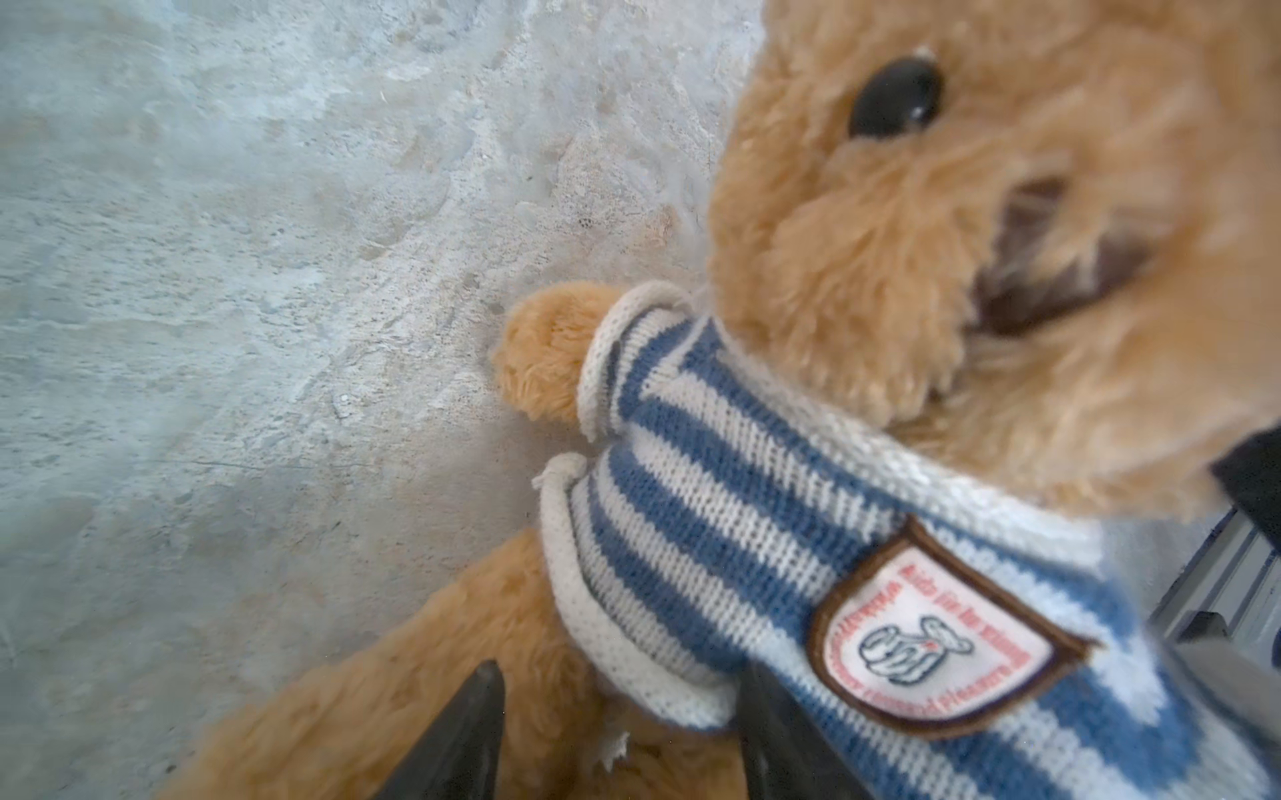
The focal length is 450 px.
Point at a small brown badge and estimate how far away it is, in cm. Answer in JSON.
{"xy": [931, 648], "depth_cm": 7.4}
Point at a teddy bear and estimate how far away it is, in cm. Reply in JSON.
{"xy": [967, 359], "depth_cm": 6.6}
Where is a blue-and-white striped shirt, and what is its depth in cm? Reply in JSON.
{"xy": [744, 493], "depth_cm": 8.6}
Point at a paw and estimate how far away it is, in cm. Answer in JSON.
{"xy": [554, 321], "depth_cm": 13.7}
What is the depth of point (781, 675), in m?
0.08
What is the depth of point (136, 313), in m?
0.13
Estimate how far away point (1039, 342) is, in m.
0.06
